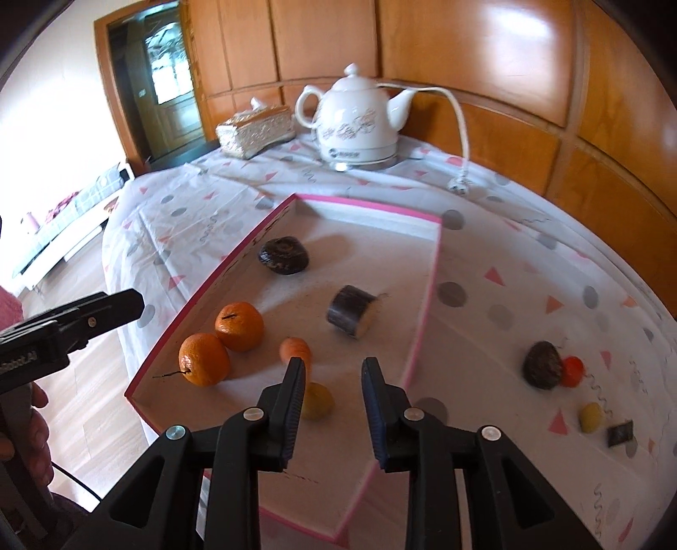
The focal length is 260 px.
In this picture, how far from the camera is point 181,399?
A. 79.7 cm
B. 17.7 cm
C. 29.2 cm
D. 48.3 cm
B
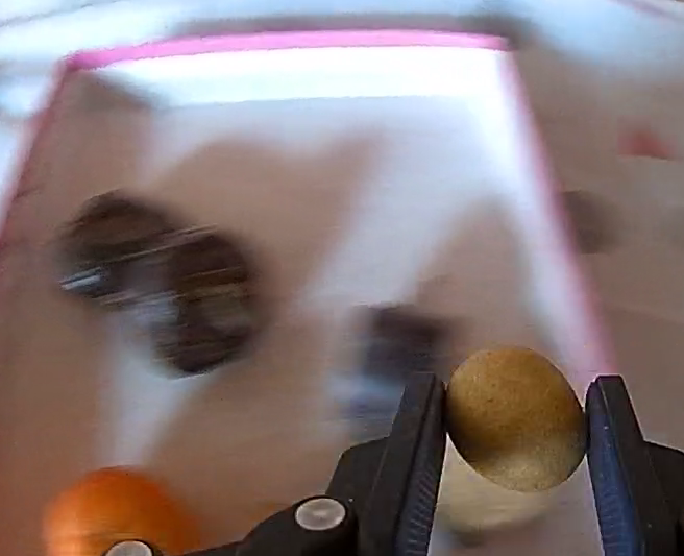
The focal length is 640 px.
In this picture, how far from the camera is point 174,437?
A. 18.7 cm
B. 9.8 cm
A
